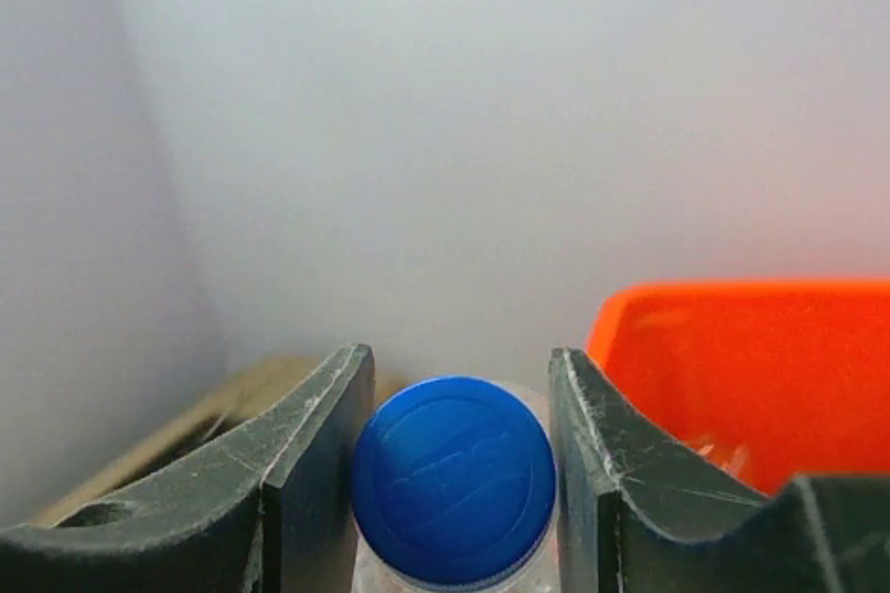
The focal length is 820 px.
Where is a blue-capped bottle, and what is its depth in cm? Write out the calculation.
Pixel: (450, 473)
Endpoints: (360, 529), (552, 529)
Span in pixels = 552 - 360 = 192 px
Physical span: about 2.7 cm
Distance = focal length * physical span / span in pixels = 820 * 2.7 / 192 = 11.5 cm
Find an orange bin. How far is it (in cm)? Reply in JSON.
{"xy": [843, 375], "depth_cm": 60.6}
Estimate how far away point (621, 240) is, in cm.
74.4
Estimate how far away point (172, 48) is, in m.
0.912
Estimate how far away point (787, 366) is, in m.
0.615
